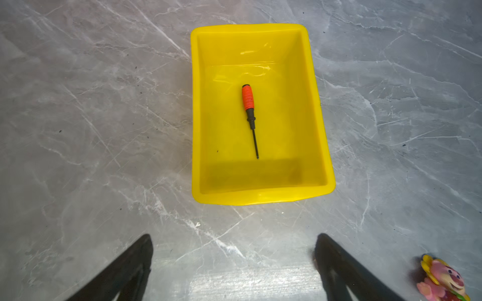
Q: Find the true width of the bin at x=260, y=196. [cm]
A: 18.3 cm
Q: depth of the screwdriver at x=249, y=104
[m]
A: 0.300 m
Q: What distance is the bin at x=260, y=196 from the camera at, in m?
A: 0.208 m
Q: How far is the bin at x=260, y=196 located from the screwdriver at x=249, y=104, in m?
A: 0.157 m
